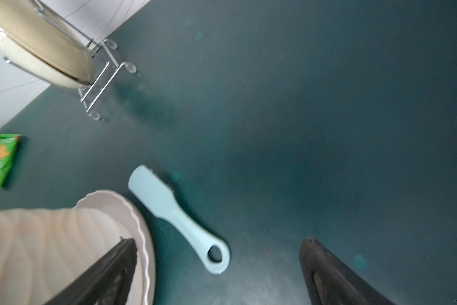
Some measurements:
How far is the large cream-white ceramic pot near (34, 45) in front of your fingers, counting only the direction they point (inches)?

7.3 in or so.

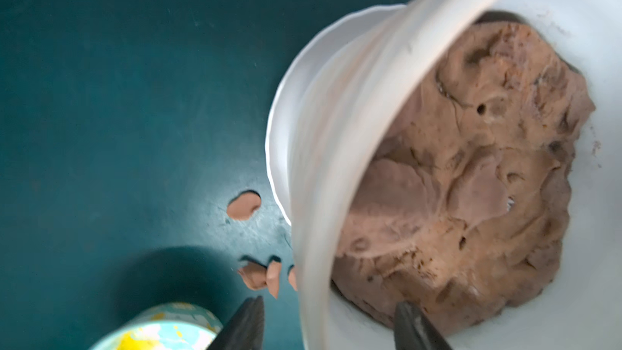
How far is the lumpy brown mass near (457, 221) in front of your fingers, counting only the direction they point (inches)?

2.2 in or so.

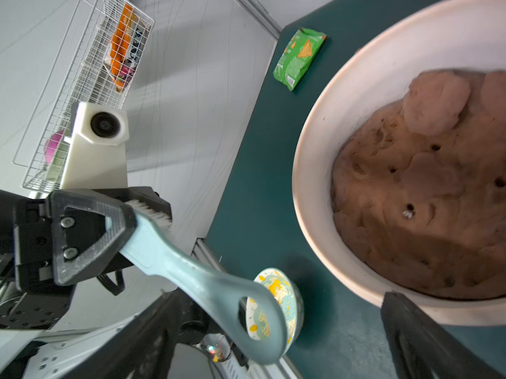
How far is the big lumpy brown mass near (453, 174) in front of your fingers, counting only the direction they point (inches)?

3.8 in or so.

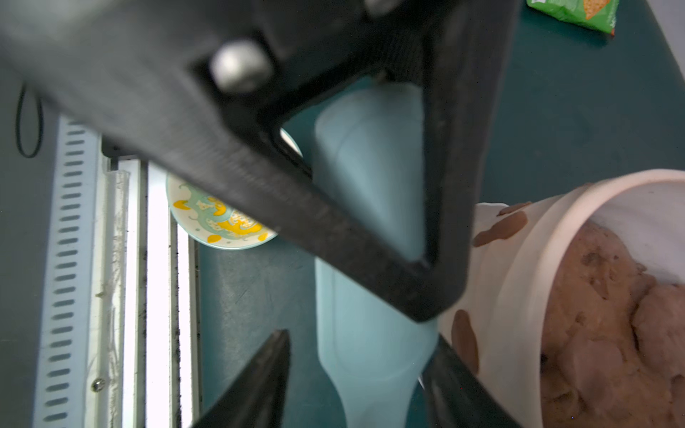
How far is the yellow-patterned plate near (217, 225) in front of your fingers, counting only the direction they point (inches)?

5.9 in or so.

